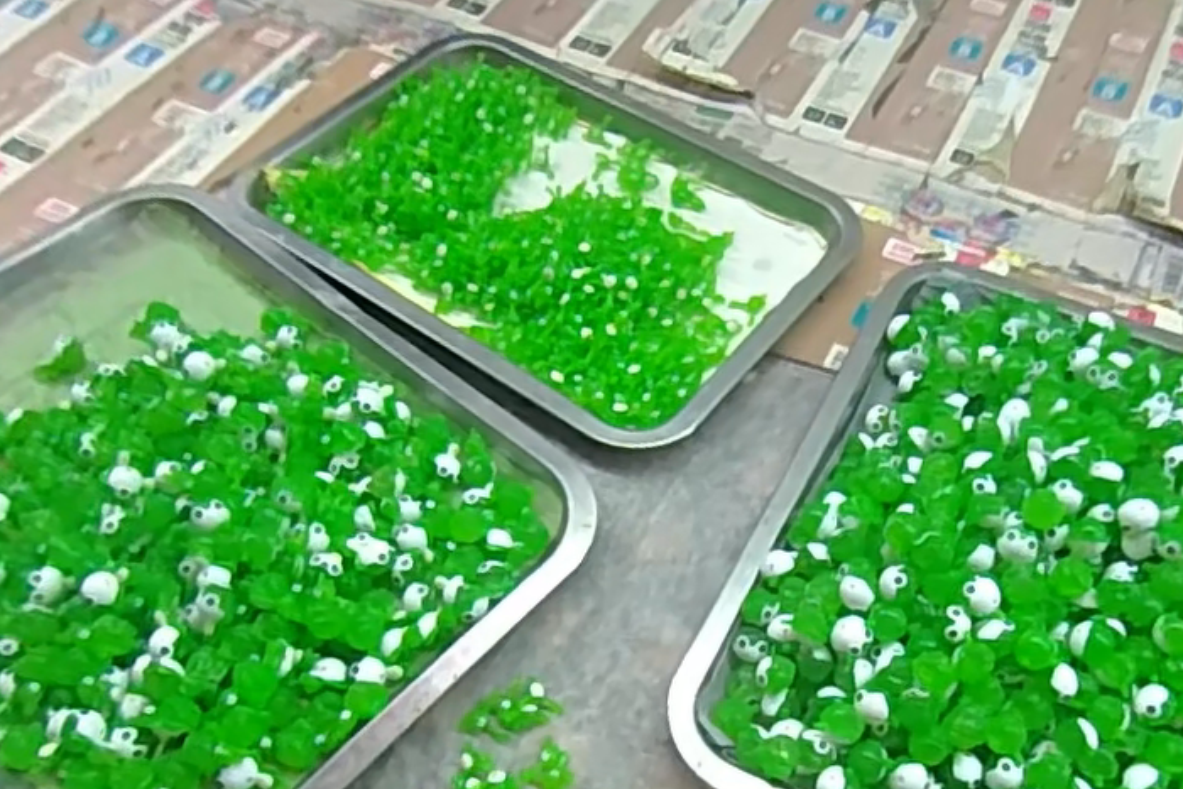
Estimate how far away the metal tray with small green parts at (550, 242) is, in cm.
53.4
